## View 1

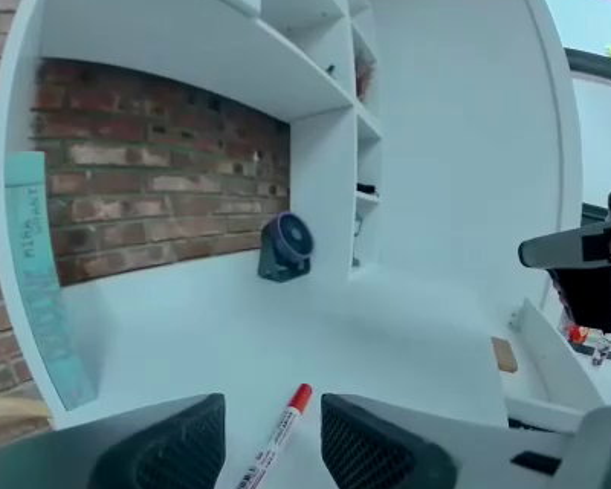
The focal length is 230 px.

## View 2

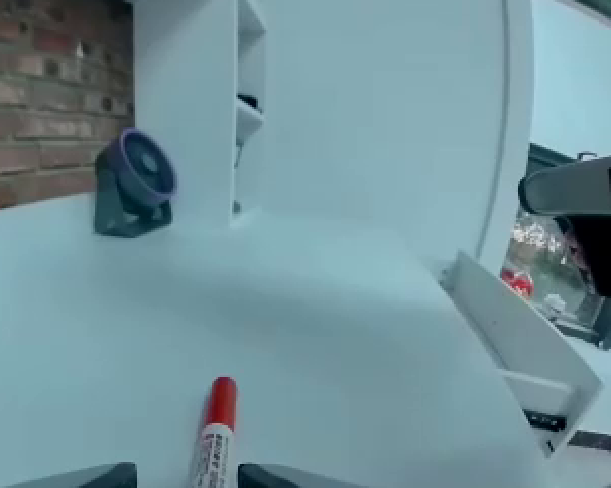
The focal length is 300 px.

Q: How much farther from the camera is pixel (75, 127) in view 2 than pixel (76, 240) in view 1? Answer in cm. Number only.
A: 18.7
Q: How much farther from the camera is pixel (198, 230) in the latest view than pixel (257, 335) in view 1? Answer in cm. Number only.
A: 23.9
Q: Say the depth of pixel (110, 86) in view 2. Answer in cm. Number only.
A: 60.8
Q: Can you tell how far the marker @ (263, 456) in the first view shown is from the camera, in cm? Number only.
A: 12.6
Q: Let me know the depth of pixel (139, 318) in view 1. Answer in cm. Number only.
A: 33.9
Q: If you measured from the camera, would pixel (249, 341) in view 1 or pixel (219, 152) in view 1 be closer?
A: pixel (249, 341) in view 1
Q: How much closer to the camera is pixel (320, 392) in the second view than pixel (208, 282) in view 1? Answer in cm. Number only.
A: 34.9
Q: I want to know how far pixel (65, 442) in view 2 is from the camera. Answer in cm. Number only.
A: 9.3
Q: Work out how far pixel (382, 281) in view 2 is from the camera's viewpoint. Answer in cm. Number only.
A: 42.5
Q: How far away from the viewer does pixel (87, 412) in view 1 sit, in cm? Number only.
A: 12.6
